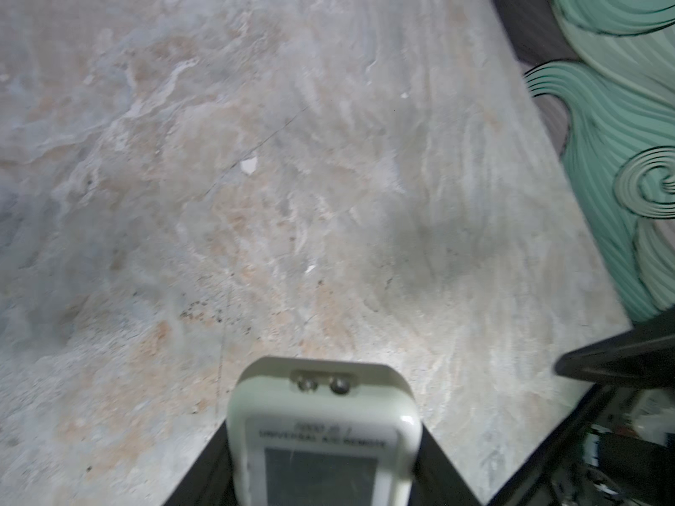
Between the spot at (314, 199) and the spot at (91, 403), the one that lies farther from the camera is the spot at (314, 199).
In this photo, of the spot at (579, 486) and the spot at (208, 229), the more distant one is the spot at (579, 486).
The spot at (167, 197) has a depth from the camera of 23.6 centimeters.
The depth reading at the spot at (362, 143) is 34.9 centimeters.
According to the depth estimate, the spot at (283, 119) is 30.7 centimeters from the camera.
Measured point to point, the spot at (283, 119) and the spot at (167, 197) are 14.5 centimeters apart.
